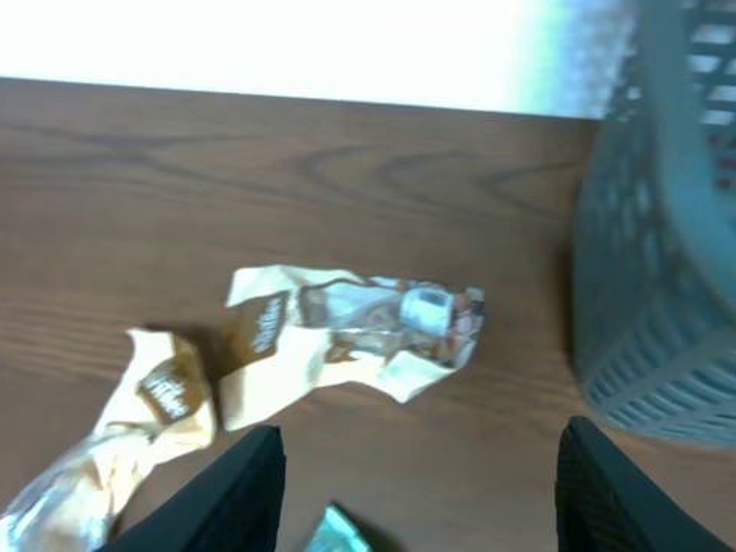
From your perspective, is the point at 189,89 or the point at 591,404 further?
the point at 189,89

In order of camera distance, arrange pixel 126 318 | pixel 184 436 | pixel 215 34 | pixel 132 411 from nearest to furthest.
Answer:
1. pixel 184 436
2. pixel 132 411
3. pixel 126 318
4. pixel 215 34

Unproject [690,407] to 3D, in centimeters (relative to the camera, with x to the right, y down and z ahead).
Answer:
(17.0, 6.9, 25.4)

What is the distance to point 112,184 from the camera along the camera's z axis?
53.6cm

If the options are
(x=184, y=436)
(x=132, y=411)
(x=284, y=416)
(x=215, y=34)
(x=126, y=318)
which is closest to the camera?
(x=184, y=436)

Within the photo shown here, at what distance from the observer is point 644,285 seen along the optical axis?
236 millimetres

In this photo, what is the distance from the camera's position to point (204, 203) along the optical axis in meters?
0.518

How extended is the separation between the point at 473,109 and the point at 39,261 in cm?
47.7

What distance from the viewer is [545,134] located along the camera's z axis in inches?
21.18

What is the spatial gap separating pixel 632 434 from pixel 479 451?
0.405 ft

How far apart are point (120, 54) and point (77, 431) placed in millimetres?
408

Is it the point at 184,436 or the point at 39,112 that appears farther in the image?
the point at 39,112

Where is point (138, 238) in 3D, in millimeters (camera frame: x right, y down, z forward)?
(-226, -37, 502)

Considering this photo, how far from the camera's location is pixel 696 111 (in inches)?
7.07

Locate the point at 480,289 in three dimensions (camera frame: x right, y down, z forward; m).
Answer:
(0.104, 0.012, 0.456)

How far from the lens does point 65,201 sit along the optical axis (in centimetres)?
52.9

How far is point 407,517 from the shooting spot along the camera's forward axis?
1.217 ft

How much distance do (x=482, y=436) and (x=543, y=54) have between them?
0.369 m

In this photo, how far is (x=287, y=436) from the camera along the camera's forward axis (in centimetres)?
40.4

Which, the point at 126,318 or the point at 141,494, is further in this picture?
the point at 126,318

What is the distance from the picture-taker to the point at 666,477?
372mm

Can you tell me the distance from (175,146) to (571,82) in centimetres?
43.0

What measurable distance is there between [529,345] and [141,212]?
15.82 inches
